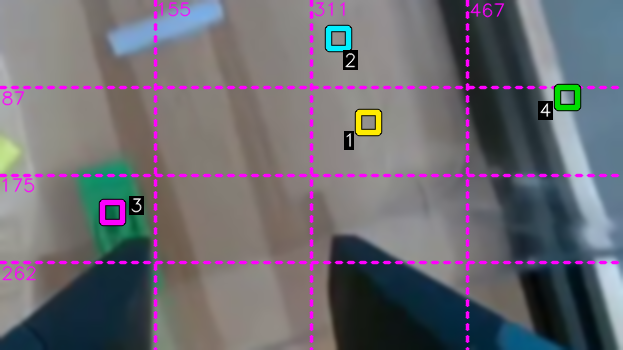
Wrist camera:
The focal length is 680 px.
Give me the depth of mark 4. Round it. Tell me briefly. The camera is 30 cm from mark 4.
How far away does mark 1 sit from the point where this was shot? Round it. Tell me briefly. 27 cm from the camera.
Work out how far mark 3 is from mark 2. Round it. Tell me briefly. Around 11 cm, point to point.
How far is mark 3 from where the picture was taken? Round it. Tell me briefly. Looks like 24 cm.
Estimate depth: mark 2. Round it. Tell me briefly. About 27 cm from the camera.
